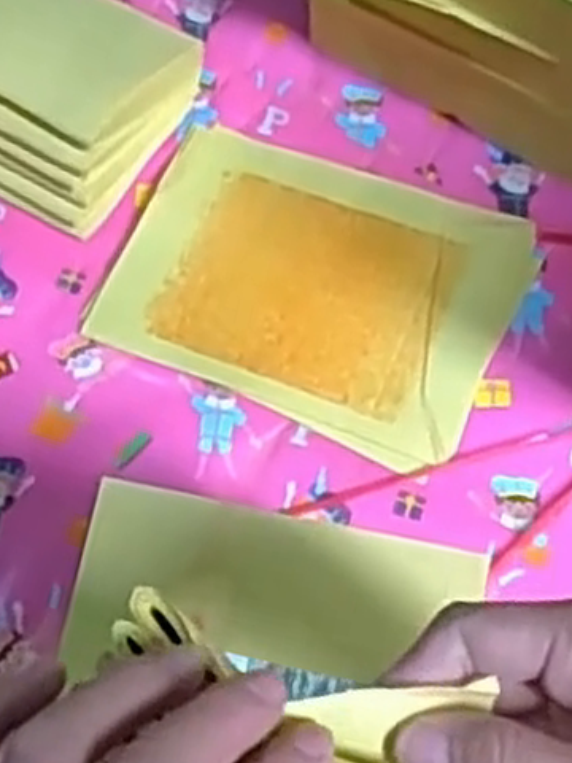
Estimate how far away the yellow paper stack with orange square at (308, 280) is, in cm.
71.7
